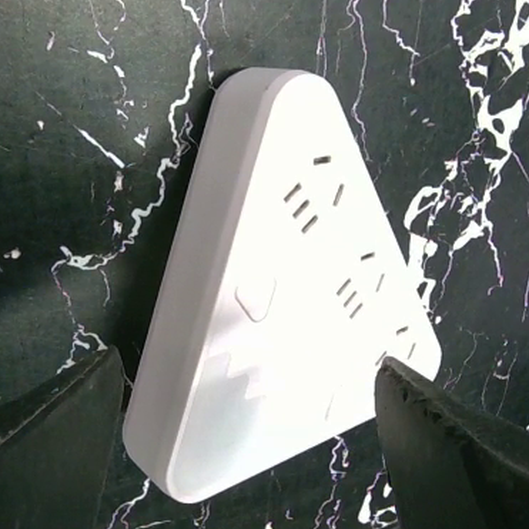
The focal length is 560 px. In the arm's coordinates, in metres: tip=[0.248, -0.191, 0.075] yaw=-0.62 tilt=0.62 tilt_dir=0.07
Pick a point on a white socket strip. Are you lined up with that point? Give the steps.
White socket strip: at (288, 295)
Where the gripper would land if lowered vertically: (218, 334)
Gap right in the picture ~ 0.027 m
Gap up in the picture ~ 0.004 m
Picture right, in the arm's axes = (cos(yaw), sin(yaw)) = (cos(-0.62), sin(-0.62)) = (0.814, -0.581)
Picture up, in the arm's axes = (-sin(yaw), cos(yaw)) = (0.581, 0.814)
Move = gap right * picture right + gap up * picture up = 0.027 * (0.814, -0.581) + 0.004 * (0.581, 0.814) = (0.024, -0.012) m
Target = tip + move = (0.248, -0.191) + (0.024, -0.012) = (0.272, -0.203) m
Length of the move = sqrt(0.024**2 + (-0.012)**2) = 0.027 m
Lined up (within 0.02 m)? 0.027 >= 0.02, so no
